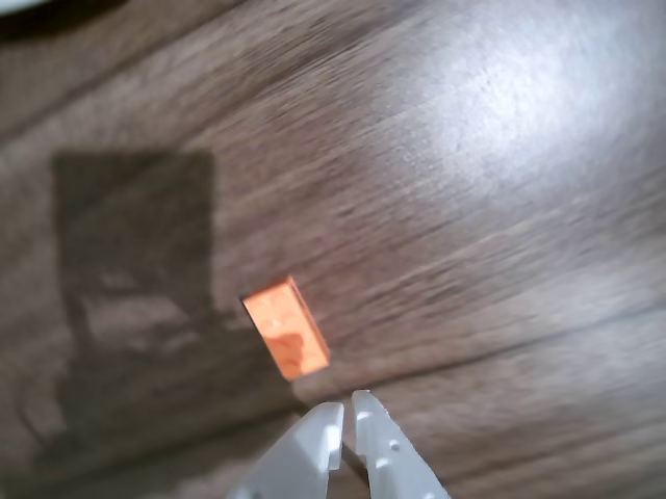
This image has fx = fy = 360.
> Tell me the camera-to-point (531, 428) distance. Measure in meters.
Point (531, 428) sits about 0.148 m away.
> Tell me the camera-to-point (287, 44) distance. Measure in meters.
Point (287, 44) sits about 0.124 m away.
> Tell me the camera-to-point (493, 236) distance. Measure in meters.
Point (493, 236) sits about 0.133 m away.
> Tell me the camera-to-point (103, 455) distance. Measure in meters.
Point (103, 455) sits about 0.163 m away.
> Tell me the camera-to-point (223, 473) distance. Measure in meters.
Point (223, 473) sits about 0.161 m away.
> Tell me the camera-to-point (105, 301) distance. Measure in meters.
Point (105, 301) sits about 0.147 m away.
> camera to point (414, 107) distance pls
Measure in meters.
It's 0.125 m away.
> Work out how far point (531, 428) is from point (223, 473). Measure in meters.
That's roughly 0.132 m.
